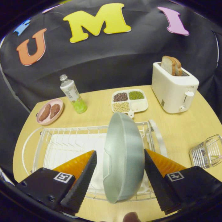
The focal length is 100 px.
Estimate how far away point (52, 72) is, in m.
0.469
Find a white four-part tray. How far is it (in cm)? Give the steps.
Location: (129, 101)
Edges: (111, 103), (147, 103)
Span in the image = 147 − 111 = 36 px
Real span ≈ 17.1 cm
Distance from the camera = focal length × real span / span in the image = 100 × 17.1 / 36 = 47.5 cm
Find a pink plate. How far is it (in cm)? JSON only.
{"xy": [50, 112], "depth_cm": 48.2}
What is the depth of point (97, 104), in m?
0.493
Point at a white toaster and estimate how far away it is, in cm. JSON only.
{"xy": [174, 87], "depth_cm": 28.6}
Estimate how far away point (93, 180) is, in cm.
22.7
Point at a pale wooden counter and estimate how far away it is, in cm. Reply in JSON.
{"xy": [182, 129], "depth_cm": 33.3}
